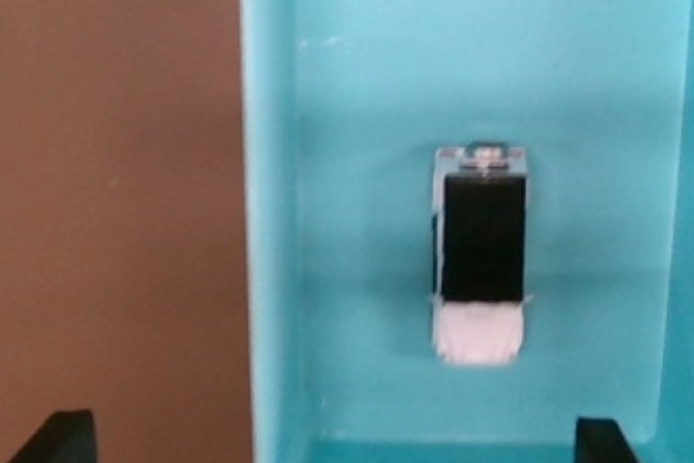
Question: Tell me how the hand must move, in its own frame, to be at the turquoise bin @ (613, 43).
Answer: right: 134 millimetres; up: 81 millimetres; forward: 299 millimetres

